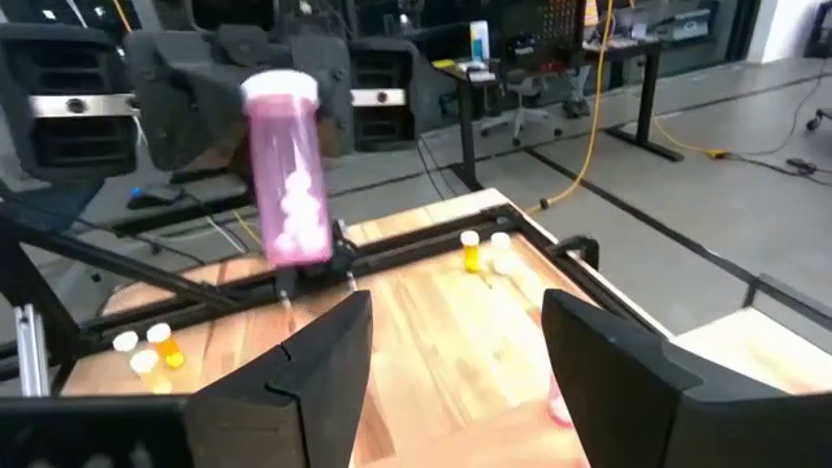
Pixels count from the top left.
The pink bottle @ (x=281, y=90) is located 10 centimeters from the end effector's fingertips.
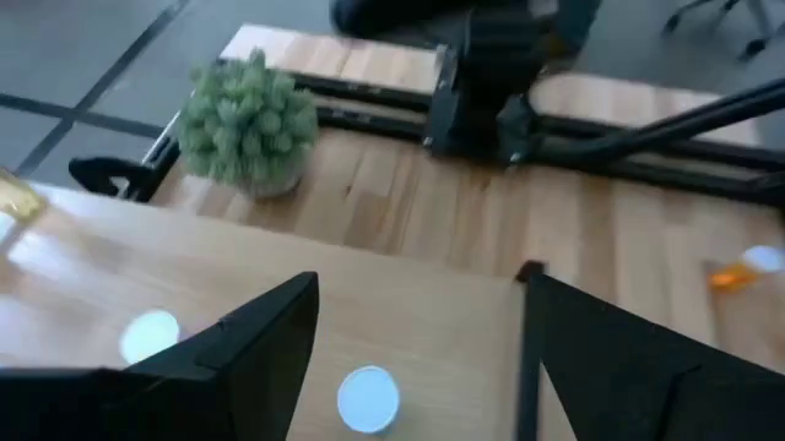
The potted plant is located 32 centimeters from the end effector's fingertips.
